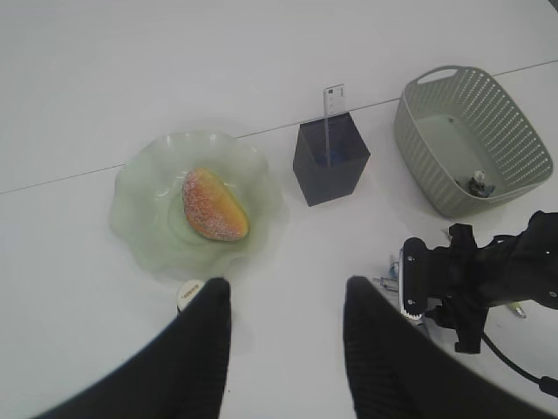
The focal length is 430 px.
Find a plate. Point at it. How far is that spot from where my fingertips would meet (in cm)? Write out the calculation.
Where the fingertips would meet: at (288, 308), depth: about 12.0 cm
Plate: at (148, 217), depth: about 58.7 cm
Forward = object depth - fingertip depth = 58.7 - 12.0 = 46.7 cm
Right of the fingertips: about -18.2 cm
Down from the fingertips: about -0.1 cm
Distance = sqrt(forward^2 + right^2 + down^2) = sqrt(46.7^2 + (-18.2)^2 + (-0.1)^2) = 50.1 cm
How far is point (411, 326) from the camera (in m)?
0.09
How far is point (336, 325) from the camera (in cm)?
55.1
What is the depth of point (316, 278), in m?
0.58
